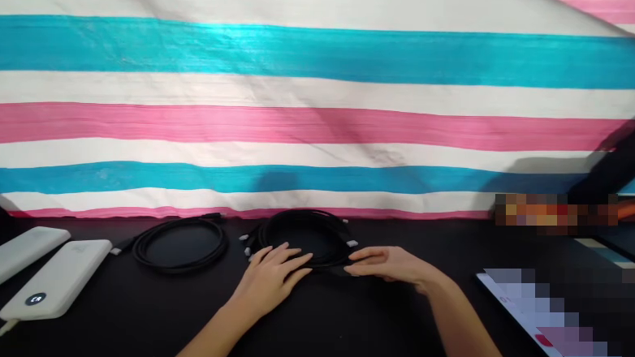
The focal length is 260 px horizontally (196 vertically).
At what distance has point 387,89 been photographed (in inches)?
15.33

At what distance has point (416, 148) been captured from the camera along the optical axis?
0.480 metres

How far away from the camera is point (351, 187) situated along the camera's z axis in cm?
49.8

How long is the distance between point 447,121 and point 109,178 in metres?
0.583

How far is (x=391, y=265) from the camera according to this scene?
1.204 feet

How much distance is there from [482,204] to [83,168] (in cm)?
77.8

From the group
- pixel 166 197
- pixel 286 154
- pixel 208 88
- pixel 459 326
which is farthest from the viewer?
pixel 166 197

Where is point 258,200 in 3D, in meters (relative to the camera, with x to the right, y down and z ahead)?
(-0.116, 0.056, 0.492)

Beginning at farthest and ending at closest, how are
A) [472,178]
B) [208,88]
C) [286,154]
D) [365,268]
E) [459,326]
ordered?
[472,178] > [286,154] > [365,268] > [208,88] > [459,326]

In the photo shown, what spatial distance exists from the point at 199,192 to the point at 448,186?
47.0 cm

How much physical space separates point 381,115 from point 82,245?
55.0 centimetres

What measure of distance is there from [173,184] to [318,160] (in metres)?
0.270

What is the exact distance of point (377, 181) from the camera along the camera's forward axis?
1.618 ft

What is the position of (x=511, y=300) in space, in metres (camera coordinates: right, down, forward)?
(0.254, 0.215, 0.384)

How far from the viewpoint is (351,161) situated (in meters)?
0.444

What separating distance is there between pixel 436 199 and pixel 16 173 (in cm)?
77.4

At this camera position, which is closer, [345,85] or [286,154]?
[345,85]

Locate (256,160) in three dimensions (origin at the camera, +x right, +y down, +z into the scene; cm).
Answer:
(-10.2, -4.0, 41.6)

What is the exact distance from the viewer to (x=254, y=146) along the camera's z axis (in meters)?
0.404

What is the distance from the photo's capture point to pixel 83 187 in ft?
1.376

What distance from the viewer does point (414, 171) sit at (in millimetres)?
491

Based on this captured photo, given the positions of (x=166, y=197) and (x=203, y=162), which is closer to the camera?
(x=203, y=162)

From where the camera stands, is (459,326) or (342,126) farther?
(342,126)
